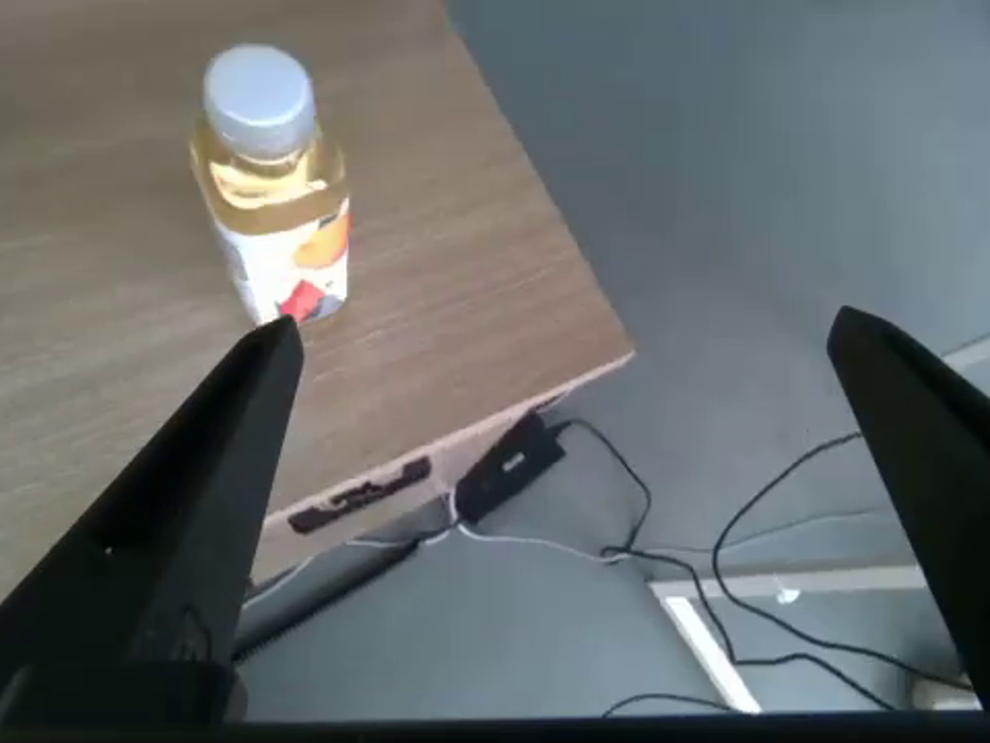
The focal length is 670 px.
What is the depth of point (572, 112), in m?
1.531
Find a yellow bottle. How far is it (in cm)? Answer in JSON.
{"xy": [267, 157], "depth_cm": 26.4}
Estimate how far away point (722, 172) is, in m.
1.612
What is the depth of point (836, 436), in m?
1.504
